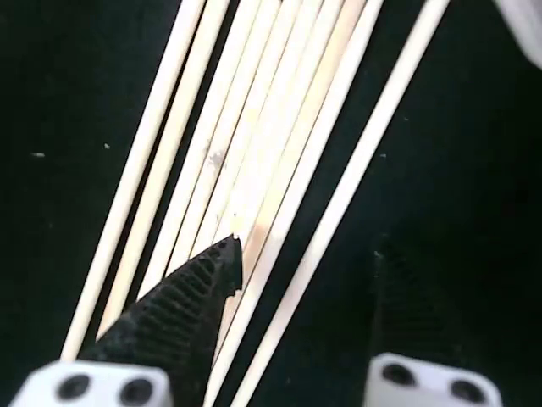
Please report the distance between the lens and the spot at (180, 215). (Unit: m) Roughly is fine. About 0.14 m
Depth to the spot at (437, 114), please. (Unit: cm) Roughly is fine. About 13 cm
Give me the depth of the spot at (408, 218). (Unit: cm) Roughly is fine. About 14 cm
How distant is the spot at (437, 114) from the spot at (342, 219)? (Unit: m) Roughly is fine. About 0.05 m
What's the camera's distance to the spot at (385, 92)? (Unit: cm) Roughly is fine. About 13 cm
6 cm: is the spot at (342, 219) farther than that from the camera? Yes
